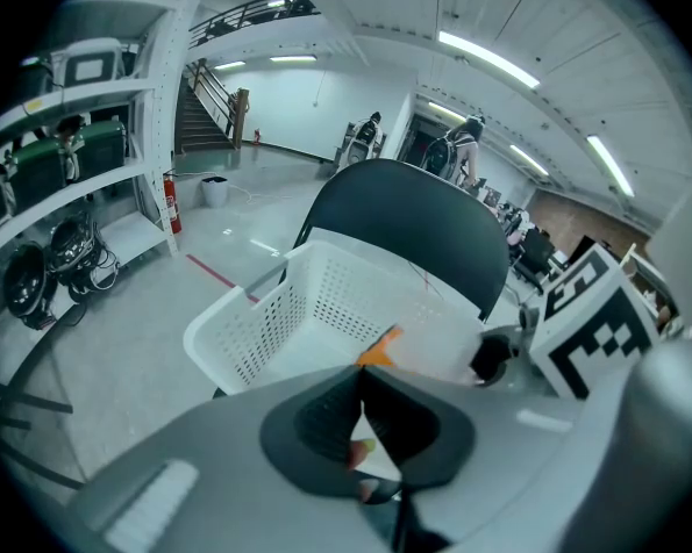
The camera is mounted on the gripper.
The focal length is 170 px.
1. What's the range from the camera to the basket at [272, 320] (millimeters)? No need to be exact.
266 millimeters
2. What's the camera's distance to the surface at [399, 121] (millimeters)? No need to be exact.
2964 millimeters
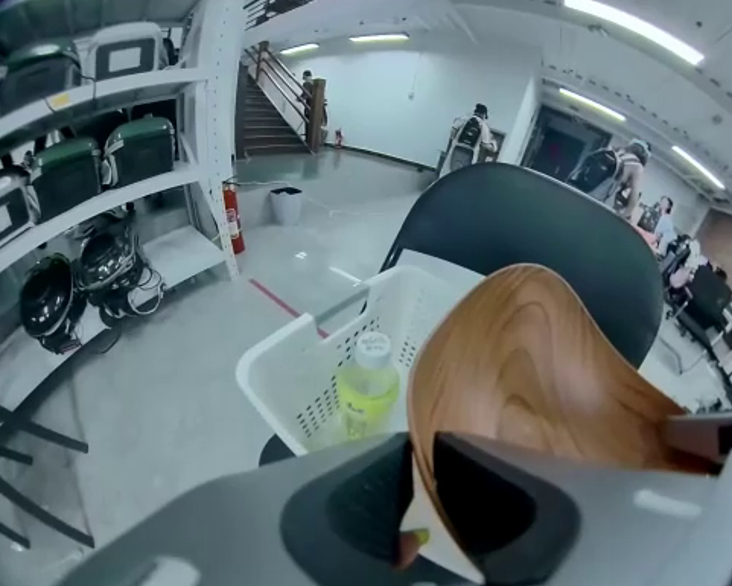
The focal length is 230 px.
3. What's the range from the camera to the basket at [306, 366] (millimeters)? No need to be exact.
238 millimeters
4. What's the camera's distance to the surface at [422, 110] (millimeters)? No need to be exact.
3449 millimeters
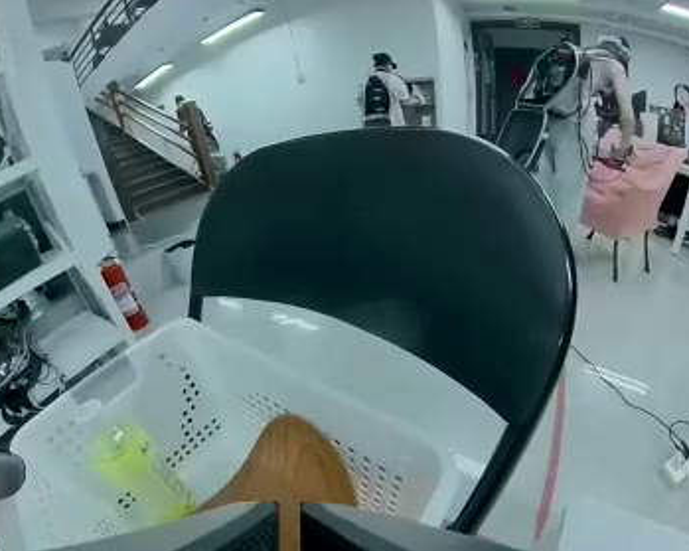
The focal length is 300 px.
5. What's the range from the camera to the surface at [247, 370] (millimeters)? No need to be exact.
279 millimeters
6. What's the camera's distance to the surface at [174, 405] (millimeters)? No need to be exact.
324 millimeters
